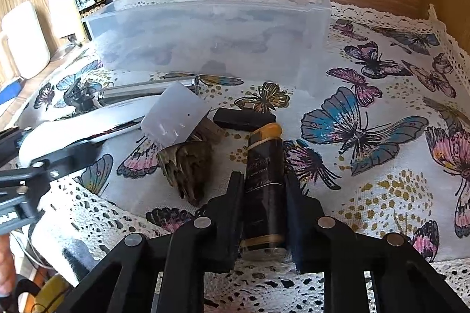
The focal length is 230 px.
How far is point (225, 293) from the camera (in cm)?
7.9
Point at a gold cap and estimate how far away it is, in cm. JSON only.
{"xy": [270, 131], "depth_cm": 13.3}
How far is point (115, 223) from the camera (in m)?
0.10
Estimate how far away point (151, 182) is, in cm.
12.5
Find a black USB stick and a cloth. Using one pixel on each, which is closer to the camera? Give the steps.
Black USB stick: pixel (244, 119), depth ≈ 16.0 cm
Cloth: pixel (432, 139), depth ≈ 12.2 cm
Compare the depths: 12.2 < 16.0
Closer to the camera: cloth
